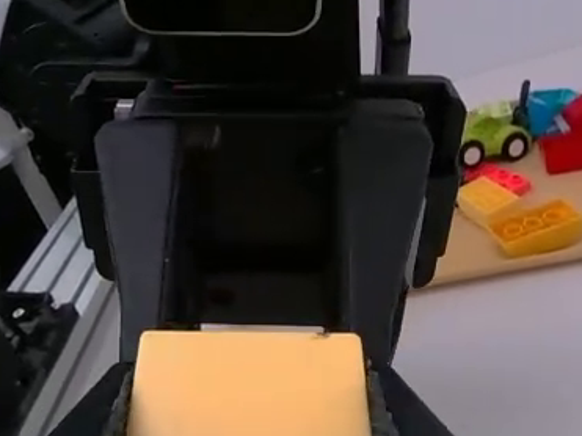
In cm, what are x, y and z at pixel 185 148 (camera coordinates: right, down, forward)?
(-2.5, -1.6, 14.2)

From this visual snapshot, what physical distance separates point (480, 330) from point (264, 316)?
1.026 ft

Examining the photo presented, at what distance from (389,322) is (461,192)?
458 millimetres

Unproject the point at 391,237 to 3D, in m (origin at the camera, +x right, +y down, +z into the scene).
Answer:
(0.019, 0.004, 0.123)

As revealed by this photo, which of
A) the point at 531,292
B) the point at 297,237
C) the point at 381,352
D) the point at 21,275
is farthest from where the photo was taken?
the point at 21,275

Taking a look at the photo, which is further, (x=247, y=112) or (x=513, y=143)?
(x=513, y=143)

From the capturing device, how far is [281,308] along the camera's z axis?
0.172 m

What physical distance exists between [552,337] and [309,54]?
1.134ft

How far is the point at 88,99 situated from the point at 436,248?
105 mm

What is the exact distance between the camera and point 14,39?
229 mm

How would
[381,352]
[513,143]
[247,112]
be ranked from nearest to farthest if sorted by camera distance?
[381,352] < [247,112] < [513,143]

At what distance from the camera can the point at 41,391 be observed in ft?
1.573

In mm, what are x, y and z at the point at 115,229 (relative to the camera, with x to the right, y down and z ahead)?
(-35, 2, 121)

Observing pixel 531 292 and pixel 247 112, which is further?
pixel 531 292

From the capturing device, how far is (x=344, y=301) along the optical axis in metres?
0.117

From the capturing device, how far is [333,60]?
0.485 feet

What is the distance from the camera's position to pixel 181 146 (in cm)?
13.7

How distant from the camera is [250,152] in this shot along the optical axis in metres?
0.146

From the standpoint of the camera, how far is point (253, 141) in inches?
5.66

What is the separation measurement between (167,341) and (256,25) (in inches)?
2.79

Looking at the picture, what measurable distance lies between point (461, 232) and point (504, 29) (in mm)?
368

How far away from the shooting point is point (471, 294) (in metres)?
0.479
